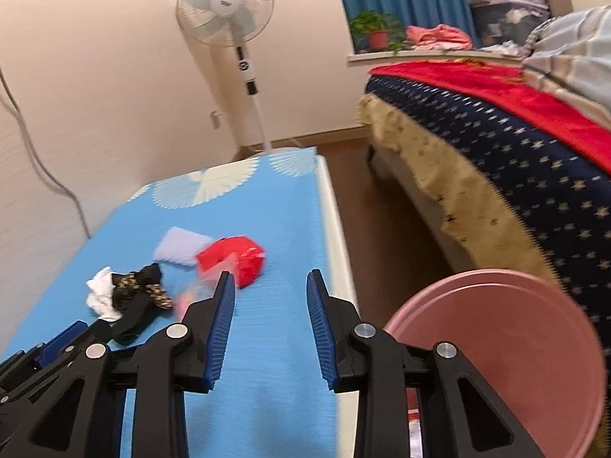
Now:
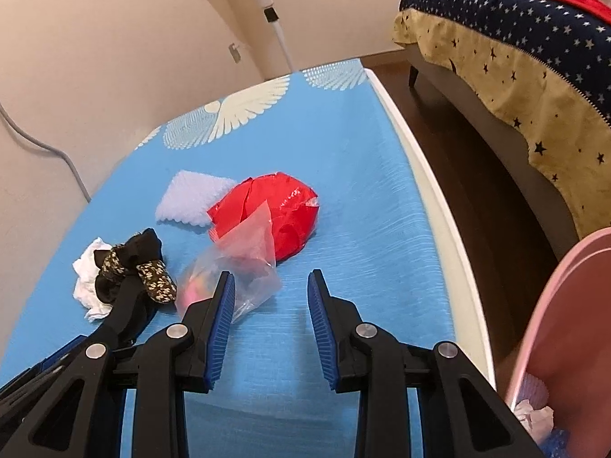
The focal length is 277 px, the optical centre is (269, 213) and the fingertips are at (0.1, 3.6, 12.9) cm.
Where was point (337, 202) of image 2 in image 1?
[278, 256]
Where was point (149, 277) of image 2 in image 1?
[157, 292]
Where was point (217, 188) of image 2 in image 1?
[201, 242]
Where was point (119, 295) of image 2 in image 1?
[130, 305]
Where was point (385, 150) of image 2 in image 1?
[312, 226]
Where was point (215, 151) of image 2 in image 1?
[197, 215]
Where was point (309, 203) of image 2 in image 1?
[260, 255]
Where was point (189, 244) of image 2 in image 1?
[178, 277]
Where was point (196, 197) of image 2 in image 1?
[186, 246]
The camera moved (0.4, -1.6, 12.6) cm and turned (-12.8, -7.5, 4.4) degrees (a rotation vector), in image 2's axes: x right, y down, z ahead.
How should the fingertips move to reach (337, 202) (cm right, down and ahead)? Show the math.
In image 1: (278, 256)
Lens distortion: too large to triangulate
Depth ≈ 19.7 cm
Right of the camera = (x - centre x) * depth / focal length = (337 - 269) * 19.7 / 277 = 4.8 cm
Down from the camera = (y - centre y) * depth / focal length = (202 - 213) * 19.7 / 277 = -0.8 cm
From the fingertips = (right, down, depth) - fingertips = (4.8, -0.8, 19.7) - (0.1, 3.6, 12.9) = (4.7, -4.4, 6.8) cm
Between the fingers? no
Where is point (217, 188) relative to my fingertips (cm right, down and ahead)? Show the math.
In image 1: (201, 242)
Lens distortion: too large to triangulate
Depth ≈ 24.9 cm
Right of the camera = (x - centre x) * depth / focal length = (217 - 269) * 24.9 / 277 = -4.7 cm
Down from the camera = (y - centre y) * depth / focal length = (188 - 213) * 24.9 / 277 = -2.2 cm
From the fingertips = (right, down, depth) - fingertips = (-4.7, -2.2, 24.9) - (0.1, 3.6, 12.9) = (-4.8, -5.8, 12.0) cm
Between the fingers? no
